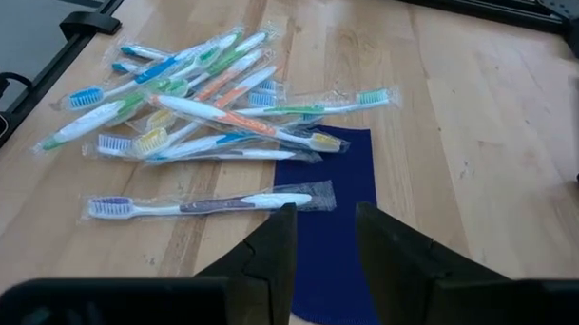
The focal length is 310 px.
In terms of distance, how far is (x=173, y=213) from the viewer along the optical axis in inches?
9.91

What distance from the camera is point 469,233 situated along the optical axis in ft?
0.930

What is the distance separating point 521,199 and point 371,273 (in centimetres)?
31.6

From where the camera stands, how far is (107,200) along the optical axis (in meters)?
0.244

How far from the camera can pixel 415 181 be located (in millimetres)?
309

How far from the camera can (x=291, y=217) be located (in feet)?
0.305

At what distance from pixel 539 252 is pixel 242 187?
283 mm

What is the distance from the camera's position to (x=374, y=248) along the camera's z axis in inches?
3.39

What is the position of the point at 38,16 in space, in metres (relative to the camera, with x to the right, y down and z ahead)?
(-0.301, -0.175, 0.371)

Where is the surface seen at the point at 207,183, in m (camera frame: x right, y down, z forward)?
(-0.072, 0.019, 0.273)

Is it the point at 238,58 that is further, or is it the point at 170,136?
the point at 238,58

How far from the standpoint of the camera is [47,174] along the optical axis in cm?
25.5

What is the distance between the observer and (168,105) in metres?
0.274

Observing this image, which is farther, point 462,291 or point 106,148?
point 106,148

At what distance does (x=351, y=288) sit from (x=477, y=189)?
0.181m

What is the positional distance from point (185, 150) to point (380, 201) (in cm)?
18.4

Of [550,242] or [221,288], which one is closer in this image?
[221,288]
